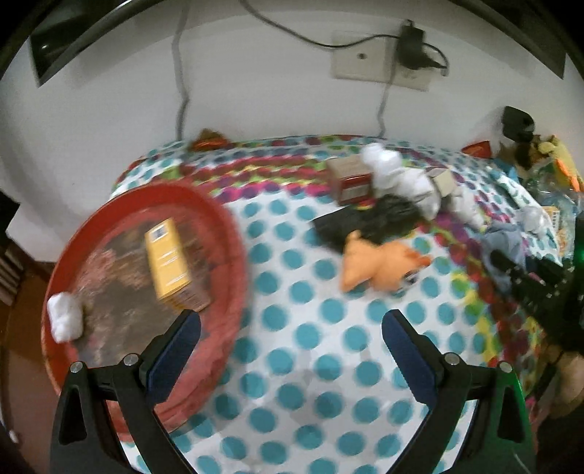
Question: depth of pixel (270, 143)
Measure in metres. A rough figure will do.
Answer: 0.36 m.

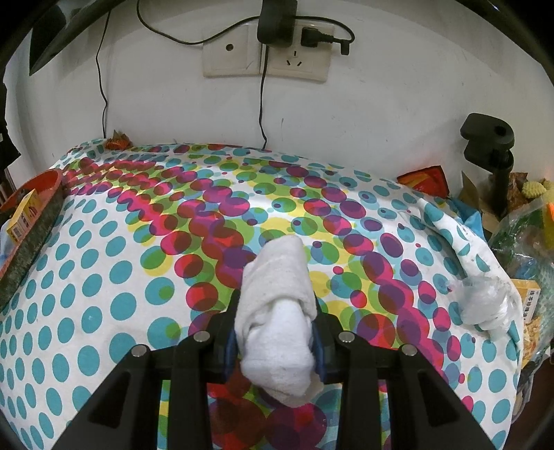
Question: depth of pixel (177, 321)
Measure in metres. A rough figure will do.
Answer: 0.12 m.

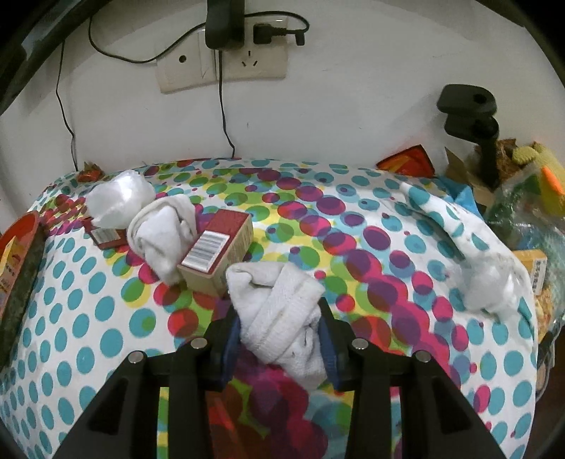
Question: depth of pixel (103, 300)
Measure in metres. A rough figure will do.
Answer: 0.14 m.

